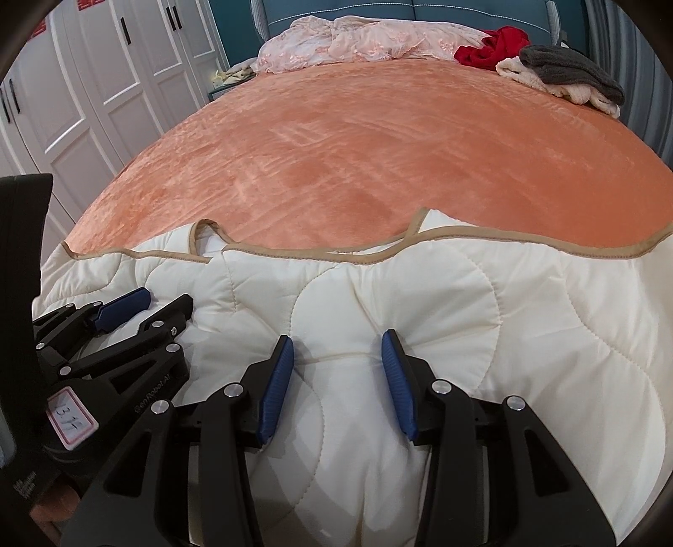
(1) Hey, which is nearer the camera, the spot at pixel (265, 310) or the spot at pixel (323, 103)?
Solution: spot at pixel (265, 310)
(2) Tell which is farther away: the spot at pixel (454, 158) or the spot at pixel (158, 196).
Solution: spot at pixel (158, 196)
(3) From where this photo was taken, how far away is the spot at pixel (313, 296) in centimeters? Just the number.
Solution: 13.2
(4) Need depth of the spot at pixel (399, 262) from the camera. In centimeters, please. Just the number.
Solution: 12.4
